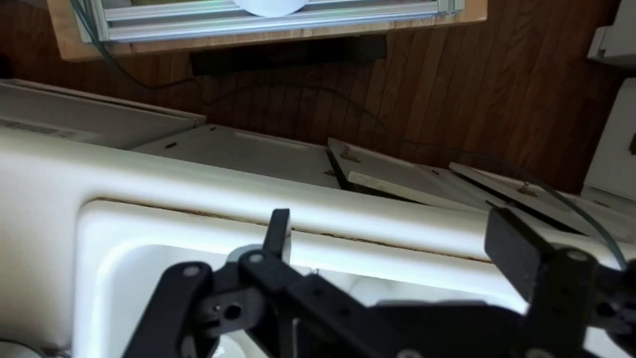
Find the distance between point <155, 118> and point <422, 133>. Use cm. Around 92cm, point to point.
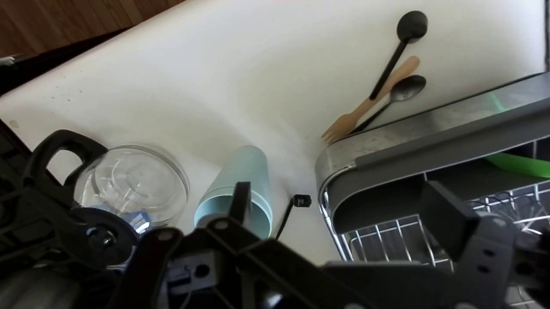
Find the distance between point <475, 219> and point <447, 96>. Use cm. Around 34cm, point to point.
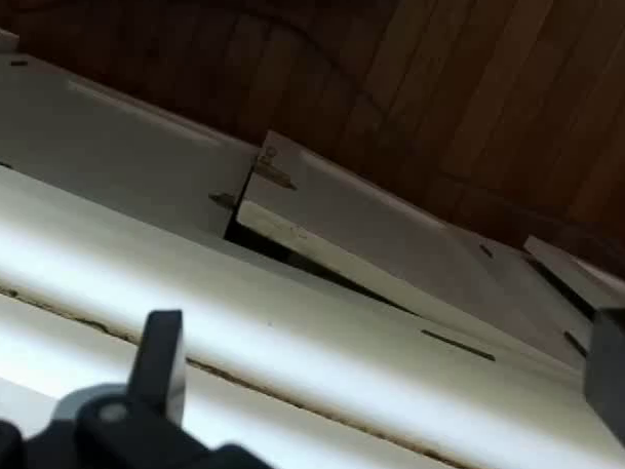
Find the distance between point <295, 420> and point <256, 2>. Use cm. Around 99cm, point to point.
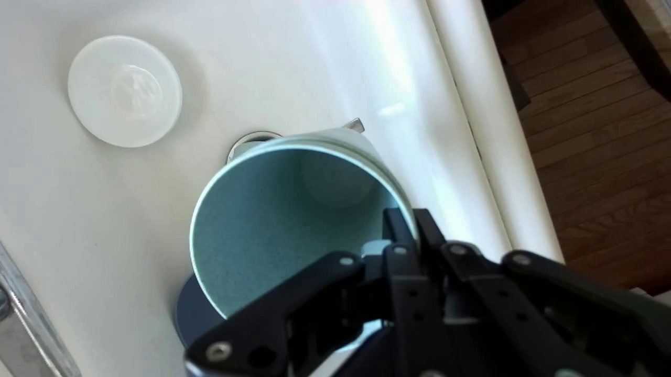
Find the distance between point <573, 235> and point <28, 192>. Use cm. Around 147cm, point to point.
